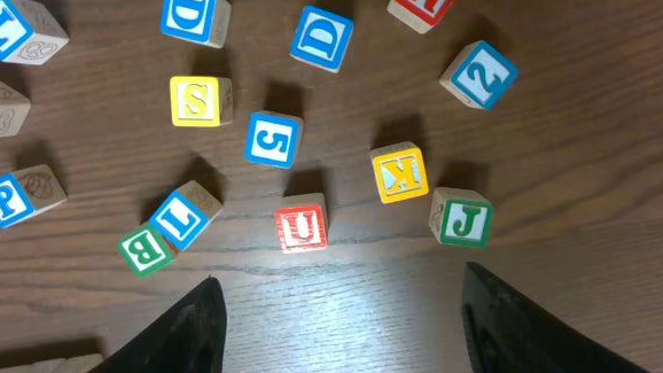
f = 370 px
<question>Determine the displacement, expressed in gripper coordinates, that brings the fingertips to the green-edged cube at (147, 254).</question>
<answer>left by 12.3 cm, down by 8.6 cm, forward by 12.7 cm</answer>
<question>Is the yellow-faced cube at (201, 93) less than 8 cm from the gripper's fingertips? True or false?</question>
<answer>false</answer>
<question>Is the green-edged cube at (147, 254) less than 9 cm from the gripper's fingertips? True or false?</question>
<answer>false</answer>
